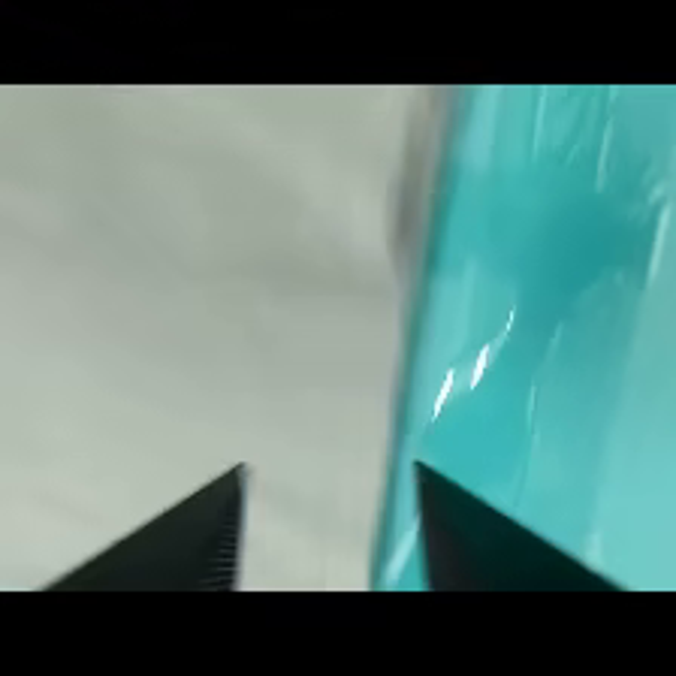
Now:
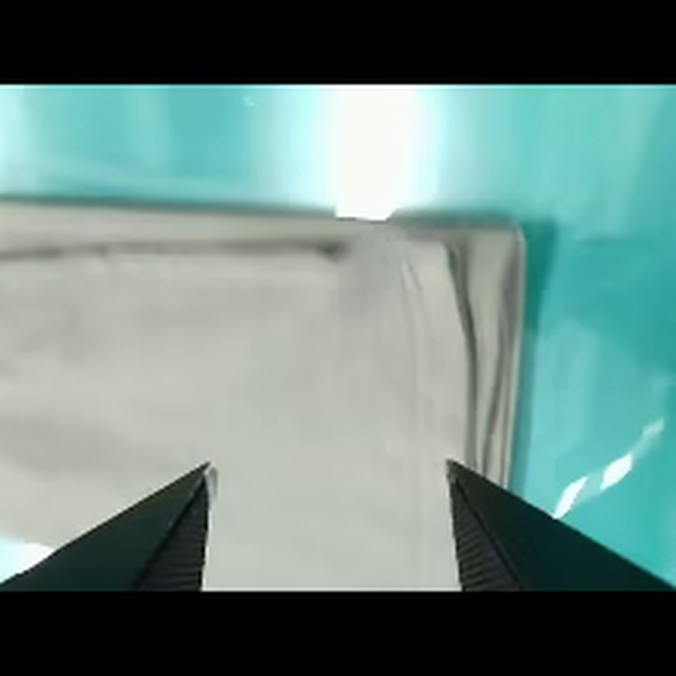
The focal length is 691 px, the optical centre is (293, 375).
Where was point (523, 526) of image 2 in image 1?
on the gripper
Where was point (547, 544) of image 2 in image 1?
on the gripper
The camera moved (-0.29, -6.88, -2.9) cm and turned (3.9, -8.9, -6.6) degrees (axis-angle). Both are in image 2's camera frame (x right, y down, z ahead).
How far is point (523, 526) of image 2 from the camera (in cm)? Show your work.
Same point in image 1: it moves with the camera, so can't triangulate
Depth by eye ≈ 15.1 cm
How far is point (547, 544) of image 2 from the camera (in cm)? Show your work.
Same point in image 1: it moves with the camera, so can't triangulate
Depth by eye ≈ 14.1 cm
